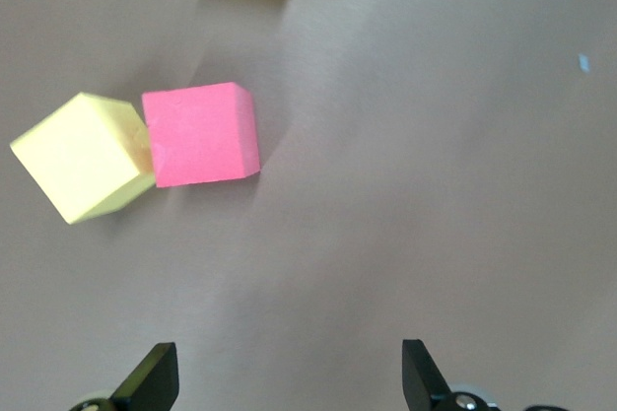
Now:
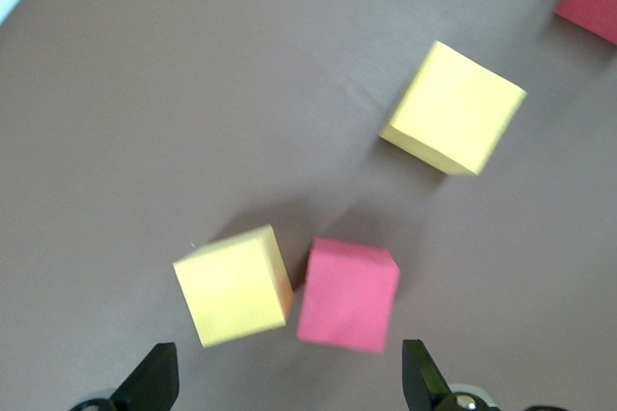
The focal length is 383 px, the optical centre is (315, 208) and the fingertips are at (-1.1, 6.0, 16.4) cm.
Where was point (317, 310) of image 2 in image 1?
[167, 151]
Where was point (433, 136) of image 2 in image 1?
out of view
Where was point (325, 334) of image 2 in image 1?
[184, 173]
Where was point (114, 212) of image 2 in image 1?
out of view
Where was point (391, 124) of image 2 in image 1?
out of view
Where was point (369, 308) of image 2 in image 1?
[219, 134]
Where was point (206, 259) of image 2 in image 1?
[40, 130]
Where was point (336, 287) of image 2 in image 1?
[179, 122]
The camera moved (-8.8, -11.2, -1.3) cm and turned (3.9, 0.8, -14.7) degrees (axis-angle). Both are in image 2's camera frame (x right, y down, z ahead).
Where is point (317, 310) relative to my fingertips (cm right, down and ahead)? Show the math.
In image 1: (167, 151)
Lens distortion: small
Corrected for the turn = (167, 151) rotated by (-3.9, -0.8, 14.7) degrees = (178, 141)
Shift in y = 141 - 310 = -169 px
Pixels from centre = 141 - 208 = -67 px
Depth = (focal length · move down - pixels from centre · move ahead) / shift = (383 · (-11.2) - (-67) · (-1.3)) / (-169) = (-4289.6 - 87.1) / (-169) = -4376.7 / (-169) = 25.9 cm
Right of the camera = (x - centre x) · depth / focal length = (317 - 315) · 25.9 / 383 = 0.1 cm
Down from the camera = (y - centre y) · depth / focal length = (310 - 208) · 25.9 / 383 = 6.9 cm
From the fingertips = (right, down, depth) - fingertips = (0.1, 6.9, 25.9) - (-1.1, 6.0, 16.4) = (1.2, 0.9, 9.5) cm
Between the fingers? no
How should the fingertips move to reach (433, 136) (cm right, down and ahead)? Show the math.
In image 1: out of view, so can't triangulate
Estimated depth ≈ 23.8 cm
Right of the camera = (x - centre x) · depth / focal length = (433 - 315) · 23.8 / 383 = 7.3 cm
Down from the camera = (y - centre y) · depth / focal length = (136 - 208) · 23.8 / 383 = -4.5 cm
From the fingertips = (right, down, depth) - fingertips = (7.3, -4.5, 23.8) - (-1.1, 6.0, 16.4) = (8.4, -10.5, 7.4) cm
Between the fingers? no
